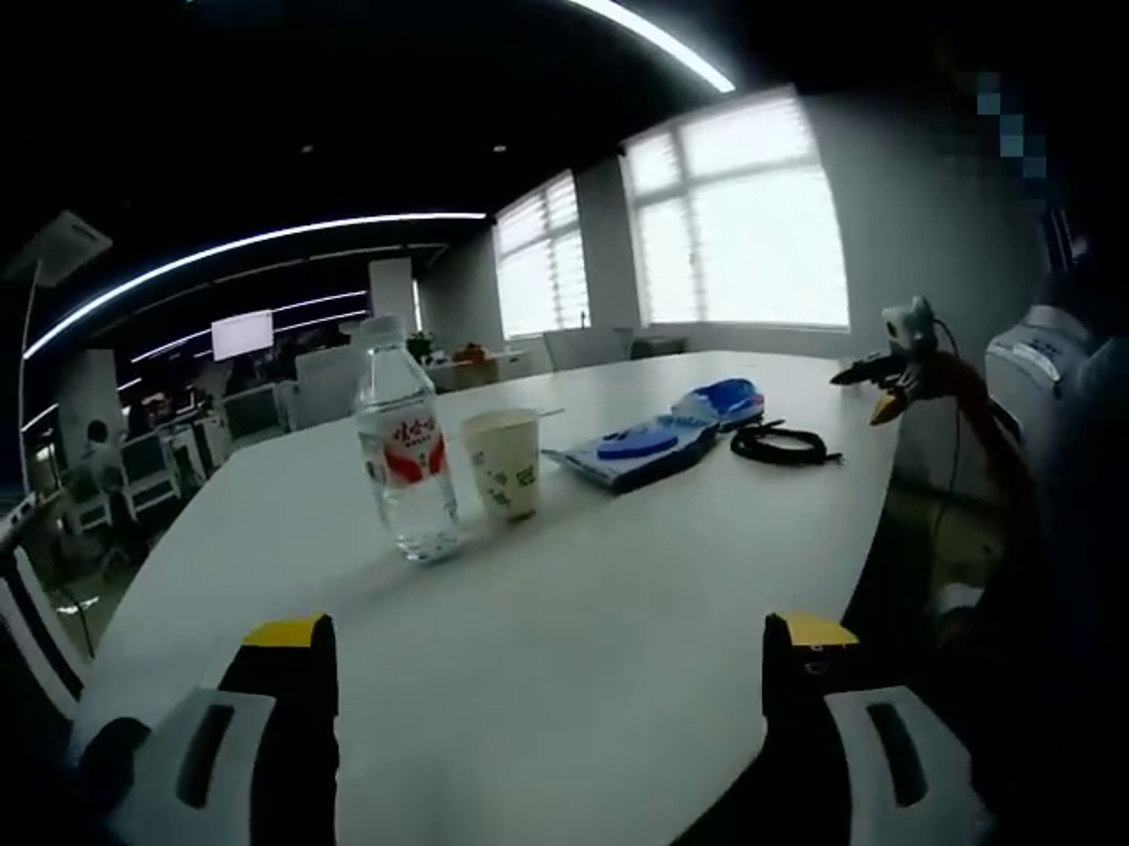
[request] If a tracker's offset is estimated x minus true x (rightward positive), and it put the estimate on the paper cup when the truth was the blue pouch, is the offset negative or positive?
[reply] Negative
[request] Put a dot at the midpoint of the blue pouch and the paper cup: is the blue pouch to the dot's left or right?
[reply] Right
